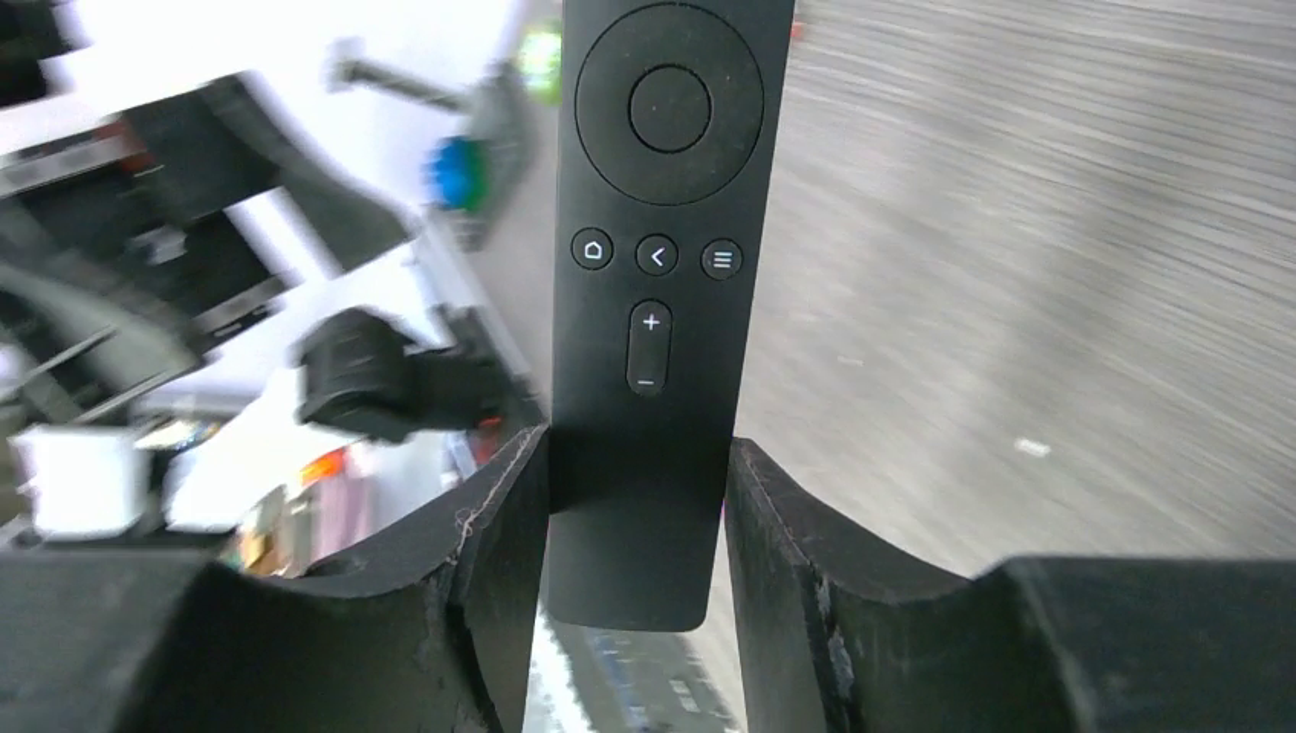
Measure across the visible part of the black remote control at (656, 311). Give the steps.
Actual span ≈ 3.7 cm
Opposite edges: (556, 306), (750, 317)
Span in pixels = √((750 - 556)² + (317 - 306)²) = 194 px
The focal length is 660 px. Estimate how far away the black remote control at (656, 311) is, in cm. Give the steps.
Depth = focal length · actual span / span in pixels = 660 · 3.7 / 194 = 12.6 cm
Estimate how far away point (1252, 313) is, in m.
0.18
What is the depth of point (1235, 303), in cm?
18.5
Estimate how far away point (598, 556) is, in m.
0.15
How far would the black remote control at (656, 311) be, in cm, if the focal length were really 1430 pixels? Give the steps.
Depth = focal length · actual span / span in pixels = 1430 · 3.7 / 194 = 27.3 cm
